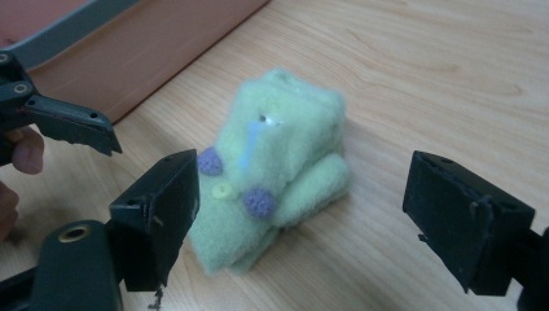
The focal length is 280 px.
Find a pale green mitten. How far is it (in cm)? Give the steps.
Position in the image: (273, 169)
Edge pixels: (214, 271), (322, 90)
Apparent size = √((322 − 214)² + (271 − 90)²) = 211 px
Real size ≈ 11.7 cm
Distance = focal length × real size / apparent size = 280 × 11.7 / 211 = 15.5 cm
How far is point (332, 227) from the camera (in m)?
0.164
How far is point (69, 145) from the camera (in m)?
0.244
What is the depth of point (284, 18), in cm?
28.6
